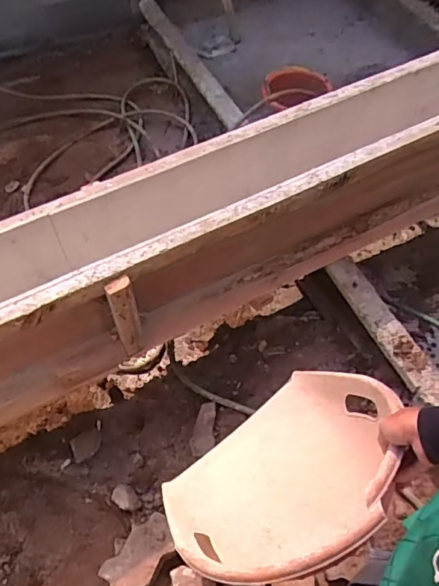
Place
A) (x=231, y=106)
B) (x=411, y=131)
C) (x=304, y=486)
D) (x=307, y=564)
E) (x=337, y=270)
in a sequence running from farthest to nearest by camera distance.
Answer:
(x=231, y=106), (x=337, y=270), (x=411, y=131), (x=304, y=486), (x=307, y=564)

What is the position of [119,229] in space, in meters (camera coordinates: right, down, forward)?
(-0.267, -0.168, 1.348)

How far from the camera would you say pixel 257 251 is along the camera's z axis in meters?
1.387

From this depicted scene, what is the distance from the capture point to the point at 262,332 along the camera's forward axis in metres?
1.625

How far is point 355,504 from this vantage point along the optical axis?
2.581 feet

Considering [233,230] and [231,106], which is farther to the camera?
[231,106]

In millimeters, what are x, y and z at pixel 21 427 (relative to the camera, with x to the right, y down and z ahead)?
(-602, 407, 1473)

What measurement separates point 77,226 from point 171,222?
279mm

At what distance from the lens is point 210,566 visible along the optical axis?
0.699m

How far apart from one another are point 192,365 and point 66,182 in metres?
1.020

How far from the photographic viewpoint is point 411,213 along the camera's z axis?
63.05 inches

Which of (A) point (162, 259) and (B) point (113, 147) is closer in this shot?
(A) point (162, 259)

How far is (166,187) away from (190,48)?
1.365 metres

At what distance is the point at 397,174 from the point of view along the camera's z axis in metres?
1.444

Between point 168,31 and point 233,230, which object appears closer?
point 233,230

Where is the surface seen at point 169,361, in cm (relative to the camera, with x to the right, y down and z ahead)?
(-16.6, 22.5, 162.3)

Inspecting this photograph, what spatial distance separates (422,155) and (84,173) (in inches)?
52.01

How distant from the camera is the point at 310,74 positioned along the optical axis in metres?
2.301

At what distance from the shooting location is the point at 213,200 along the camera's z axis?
4.855 ft

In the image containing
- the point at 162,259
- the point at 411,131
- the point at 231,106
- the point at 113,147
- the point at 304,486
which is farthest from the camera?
the point at 113,147

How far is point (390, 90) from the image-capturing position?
60.36 inches

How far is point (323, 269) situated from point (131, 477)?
85.5 cm

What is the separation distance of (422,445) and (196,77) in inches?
72.24
